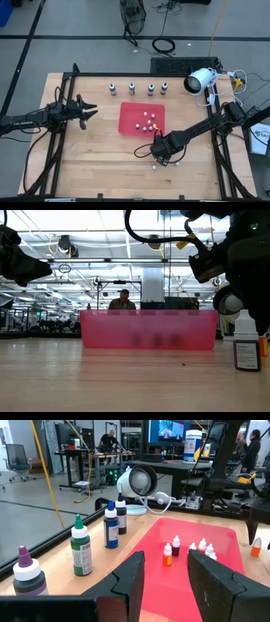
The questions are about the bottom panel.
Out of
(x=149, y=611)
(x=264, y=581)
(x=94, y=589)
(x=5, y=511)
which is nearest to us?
(x=94, y=589)

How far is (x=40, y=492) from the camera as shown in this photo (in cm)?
408.7

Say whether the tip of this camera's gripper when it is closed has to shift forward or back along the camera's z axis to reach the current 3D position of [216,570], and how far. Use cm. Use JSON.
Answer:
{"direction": "back", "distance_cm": 3.5}

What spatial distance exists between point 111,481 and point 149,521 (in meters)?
3.65

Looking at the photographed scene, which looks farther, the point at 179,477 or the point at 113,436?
the point at 113,436

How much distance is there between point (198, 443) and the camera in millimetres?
1149

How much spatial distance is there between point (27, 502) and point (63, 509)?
924 millimetres

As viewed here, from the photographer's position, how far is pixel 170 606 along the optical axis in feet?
0.86

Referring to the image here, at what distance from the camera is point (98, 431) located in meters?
4.01

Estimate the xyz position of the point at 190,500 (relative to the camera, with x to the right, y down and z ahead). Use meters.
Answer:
(0.247, -0.092, 0.803)

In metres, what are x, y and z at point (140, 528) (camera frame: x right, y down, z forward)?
(0.018, 0.022, 0.568)

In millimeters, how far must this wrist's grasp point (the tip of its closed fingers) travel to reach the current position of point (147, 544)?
280

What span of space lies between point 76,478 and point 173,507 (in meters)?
3.76

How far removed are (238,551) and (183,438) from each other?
1243mm

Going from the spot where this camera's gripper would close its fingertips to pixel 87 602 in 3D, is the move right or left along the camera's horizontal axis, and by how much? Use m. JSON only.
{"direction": "left", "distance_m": 0.027}

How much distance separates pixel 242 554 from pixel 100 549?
350 millimetres

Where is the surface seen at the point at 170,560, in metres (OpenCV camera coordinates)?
(0.077, 0.085, 0.383)

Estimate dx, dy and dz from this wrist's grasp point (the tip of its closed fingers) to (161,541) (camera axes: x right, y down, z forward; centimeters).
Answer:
(5.4, 3.6, 37.3)

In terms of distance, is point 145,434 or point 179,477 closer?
point 179,477

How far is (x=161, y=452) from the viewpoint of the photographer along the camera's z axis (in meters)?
1.25

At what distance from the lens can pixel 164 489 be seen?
1175 mm

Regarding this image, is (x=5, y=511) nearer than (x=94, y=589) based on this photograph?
No

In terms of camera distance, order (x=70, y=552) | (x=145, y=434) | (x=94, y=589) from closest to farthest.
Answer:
(x=94, y=589) → (x=70, y=552) → (x=145, y=434)

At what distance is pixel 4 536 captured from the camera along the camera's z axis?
7.199 ft

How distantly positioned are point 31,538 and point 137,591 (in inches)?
95.35

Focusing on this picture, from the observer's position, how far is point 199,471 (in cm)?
107.5

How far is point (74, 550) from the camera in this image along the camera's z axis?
337 mm
